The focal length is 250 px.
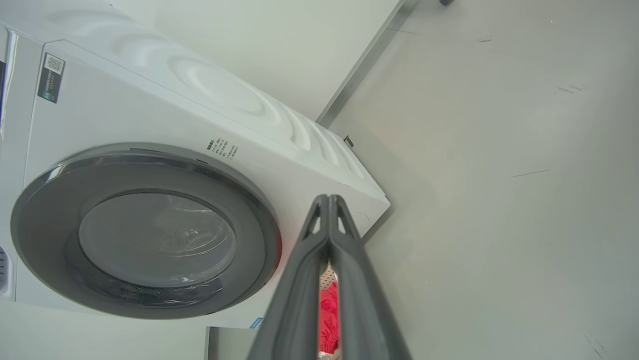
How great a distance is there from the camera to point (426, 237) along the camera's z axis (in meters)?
0.567

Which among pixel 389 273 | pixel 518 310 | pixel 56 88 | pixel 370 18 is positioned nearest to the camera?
pixel 56 88

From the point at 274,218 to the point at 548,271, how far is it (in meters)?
0.461

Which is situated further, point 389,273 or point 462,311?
point 389,273

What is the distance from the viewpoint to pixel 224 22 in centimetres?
79.0

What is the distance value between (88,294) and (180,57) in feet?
1.847

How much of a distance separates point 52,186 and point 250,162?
29.3cm

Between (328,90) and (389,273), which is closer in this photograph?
(389,273)

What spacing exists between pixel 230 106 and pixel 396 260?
514 mm

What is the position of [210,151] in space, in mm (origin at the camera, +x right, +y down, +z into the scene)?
(-187, -79, 427)

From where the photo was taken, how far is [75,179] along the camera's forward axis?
35.3 cm

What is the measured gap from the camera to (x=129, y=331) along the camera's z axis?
1045mm

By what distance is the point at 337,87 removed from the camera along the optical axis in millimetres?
978

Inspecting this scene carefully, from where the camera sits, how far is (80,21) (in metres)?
0.395

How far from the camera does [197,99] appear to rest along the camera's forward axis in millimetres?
408

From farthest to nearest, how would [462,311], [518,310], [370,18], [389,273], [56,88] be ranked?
[370,18] > [389,273] > [462,311] > [518,310] > [56,88]

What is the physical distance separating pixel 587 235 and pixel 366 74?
869 millimetres

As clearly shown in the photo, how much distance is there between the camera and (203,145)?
418 mm

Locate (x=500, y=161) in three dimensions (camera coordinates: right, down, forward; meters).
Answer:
(0.377, -0.074, 0.495)

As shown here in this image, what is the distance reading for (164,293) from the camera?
0.601m

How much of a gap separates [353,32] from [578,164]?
2.573 feet

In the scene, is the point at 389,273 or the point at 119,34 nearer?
the point at 119,34

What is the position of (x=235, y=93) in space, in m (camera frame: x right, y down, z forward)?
(-0.194, -0.246, 0.580)
